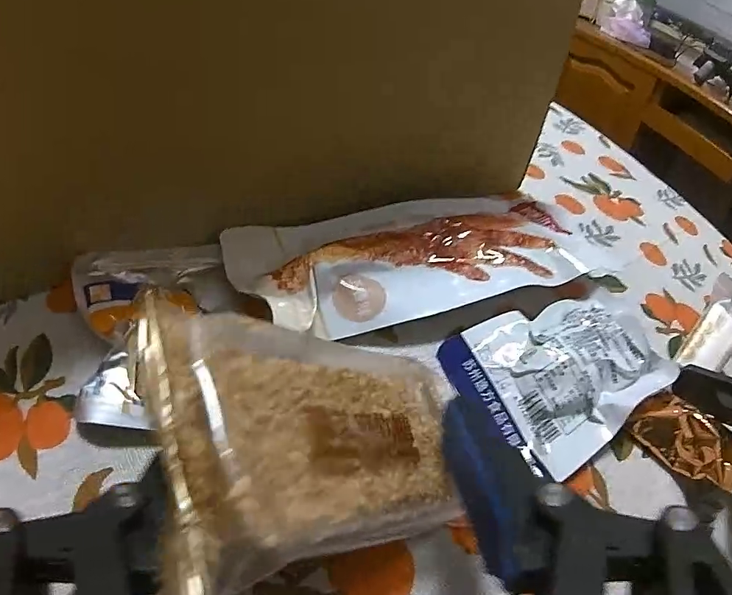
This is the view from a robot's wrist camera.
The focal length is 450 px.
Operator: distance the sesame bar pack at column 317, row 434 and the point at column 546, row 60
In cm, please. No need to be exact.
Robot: 20 centimetres
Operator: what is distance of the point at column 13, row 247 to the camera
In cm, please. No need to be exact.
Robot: 14 centimetres
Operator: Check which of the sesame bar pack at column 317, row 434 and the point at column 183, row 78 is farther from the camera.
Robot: The point at column 183, row 78
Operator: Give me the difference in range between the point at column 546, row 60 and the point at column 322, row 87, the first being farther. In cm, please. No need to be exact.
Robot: 3 centimetres
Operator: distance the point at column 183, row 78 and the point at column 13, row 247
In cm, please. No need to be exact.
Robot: 9 centimetres
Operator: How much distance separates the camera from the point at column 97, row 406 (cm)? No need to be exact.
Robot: 12 centimetres
